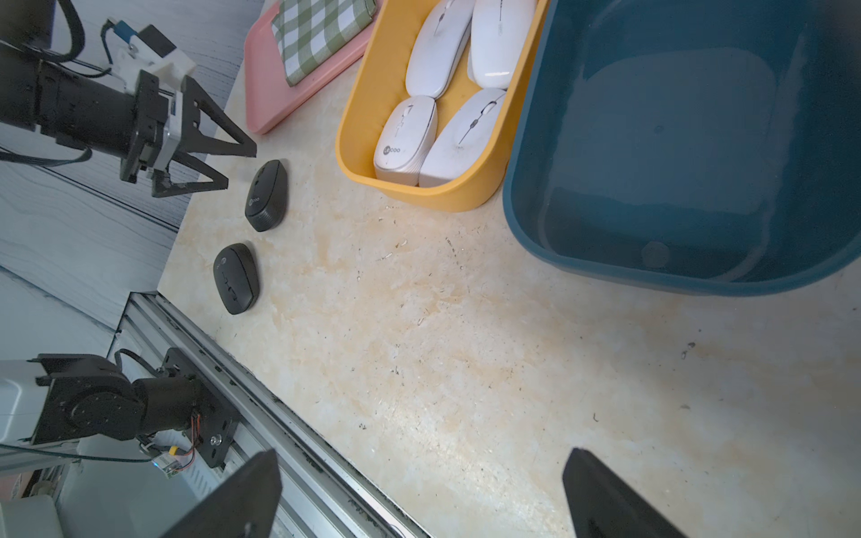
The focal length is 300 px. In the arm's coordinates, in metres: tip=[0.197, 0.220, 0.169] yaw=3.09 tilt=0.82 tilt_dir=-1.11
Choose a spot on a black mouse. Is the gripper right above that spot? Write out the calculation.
Black mouse: pixel (267, 193)
Spot straight below the gripper: (523, 400)
Offset right in the picture ~ -0.292 m
Offset up in the picture ~ 0.216 m
Picture right, in the arm's axes = (cos(yaw), sin(yaw)) = (cos(3.09), sin(3.09)) = (-0.999, 0.052)
Picture up, in the arm's axes = (-sin(yaw), cos(yaw)) = (-0.052, -0.999)
Move = offset right * picture right + offset up * picture up = -0.292 * (-0.999, 0.052) + 0.216 * (-0.052, -0.999) = (0.280, -0.231) m
New position = tip + move = (0.197, 0.220) + (0.280, -0.231) = (0.477, -0.011) m
Length of the move = sqrt(0.280**2 + (-0.231)**2) = 0.363 m
Lined up (within 0.02 m)? 0.363 >= 0.02, so no
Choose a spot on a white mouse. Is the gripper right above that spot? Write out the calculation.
White mouse: pixel (444, 34)
Spot straight below the gripper: (523, 400)
Offset right in the picture ~ -0.046 m
Offset up in the picture ~ 0.311 m
Picture right, in the arm's axes = (cos(yaw), sin(yaw)) = (cos(3.09), sin(3.09)) = (-0.999, 0.052)
Picture up, in the arm's axes = (-sin(yaw), cos(yaw)) = (-0.052, -0.999)
Move = offset right * picture right + offset up * picture up = -0.046 * (-0.999, 0.052) + 0.311 * (-0.052, -0.999) = (0.030, -0.313) m
New position = tip + move = (0.197, 0.220) + (0.030, -0.313) = (0.227, -0.093) m
Length of the move = sqrt(0.030**2 + (-0.313)**2) = 0.314 m
Lined up (within 0.02 m)? 0.314 >= 0.02, so no
